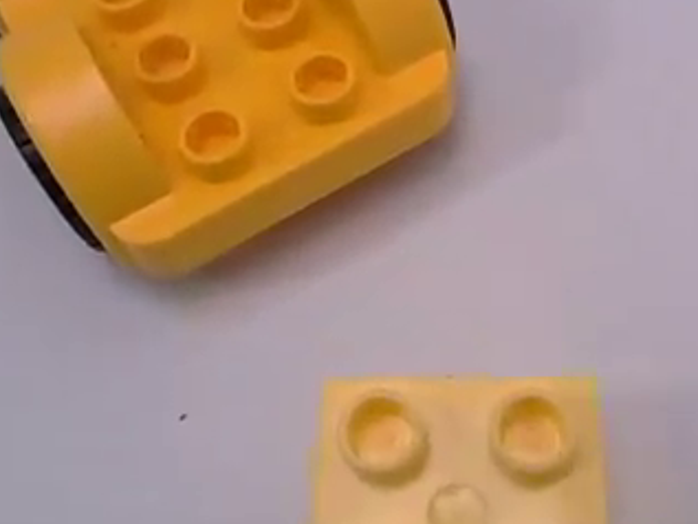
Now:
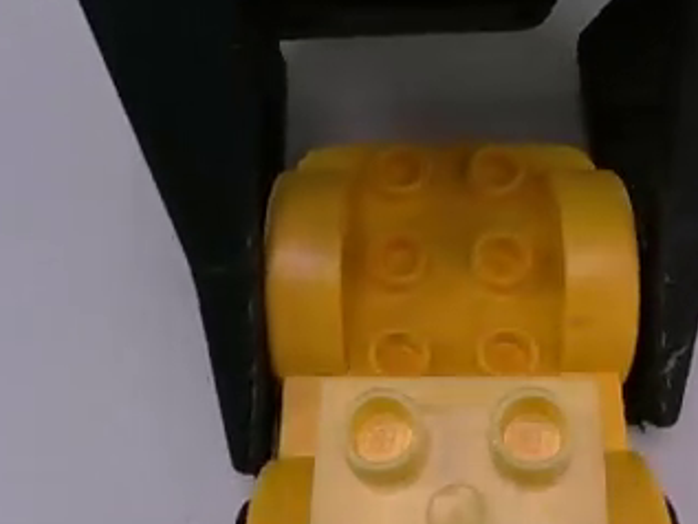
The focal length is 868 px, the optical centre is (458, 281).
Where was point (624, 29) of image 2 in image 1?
out of view
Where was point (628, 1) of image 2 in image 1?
out of view
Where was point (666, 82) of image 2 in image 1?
out of view
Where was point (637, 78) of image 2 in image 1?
out of view
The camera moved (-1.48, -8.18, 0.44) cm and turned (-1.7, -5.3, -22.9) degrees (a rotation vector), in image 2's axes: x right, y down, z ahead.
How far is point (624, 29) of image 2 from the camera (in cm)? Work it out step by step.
Same point in image 1: out of view, so can't triangulate
Depth ≈ 12.8 cm
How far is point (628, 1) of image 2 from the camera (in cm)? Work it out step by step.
Same point in image 1: out of view, so can't triangulate
Depth ≈ 12.6 cm
